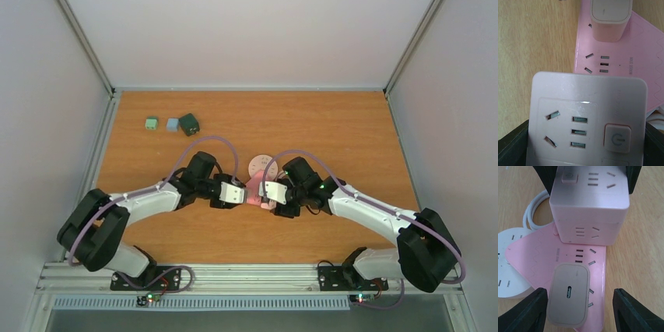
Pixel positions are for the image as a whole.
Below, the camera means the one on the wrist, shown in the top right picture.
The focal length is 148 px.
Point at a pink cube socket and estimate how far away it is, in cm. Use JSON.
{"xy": [587, 117], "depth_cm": 7.2}
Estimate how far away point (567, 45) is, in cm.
16.9
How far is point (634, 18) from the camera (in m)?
0.134
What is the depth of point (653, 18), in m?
0.198
